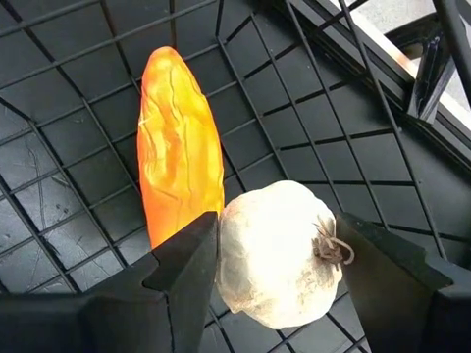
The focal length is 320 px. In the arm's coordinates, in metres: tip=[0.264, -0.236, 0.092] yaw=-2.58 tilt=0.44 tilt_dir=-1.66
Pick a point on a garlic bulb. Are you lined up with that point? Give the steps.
Garlic bulb: at (279, 252)
Where the gripper would land: (285, 230)
Error right in the picture ≈ -0.006 m
Error up in the picture ≈ -0.004 m
Picture right, in the arm's axes = (cos(yaw), sin(yaw)) = (cos(-2.58), sin(-2.58)) = (-0.846, -0.533)
Picture up, in the arm's axes = (-sin(yaw), cos(yaw)) = (0.533, -0.846)
Move = error right × picture right + error up × picture up = -0.006 × (-0.846, -0.533) + (-0.004) × (0.533, -0.846) = (0.003, 0.007) m
Goal = tip + move = (0.264, -0.236) + (0.003, 0.007) = (0.267, -0.229) m
Length of the move = √(0.003² + 0.007²) = 0.008 m
Lined up (within 0.02 m)? 0.008 < 0.02, so yes
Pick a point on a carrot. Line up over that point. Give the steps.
Carrot: at (176, 139)
Where the gripper would land: (285, 230)
Error right in the picture ≈ -0.034 m
Error up in the picture ≈ 0.036 m
Picture right, in the arm's axes = (cos(yaw), sin(yaw)) = (cos(-2.58), sin(-2.58)) = (-0.846, -0.533)
Picture up, in the arm's axes = (-sin(yaw), cos(yaw)) = (0.533, -0.846)
Move = error right × picture right + error up × picture up = -0.034 × (-0.846, -0.533) + 0.036 × (0.533, -0.846) = (0.048, -0.012) m
Goal = tip + move = (0.264, -0.236) + (0.048, -0.012) = (0.312, -0.248) m
Length of the move = √(0.048² + (-0.012)²) = 0.049 m
Already lined up (within 0.02 m)? 0.049 ≥ 0.02, so no
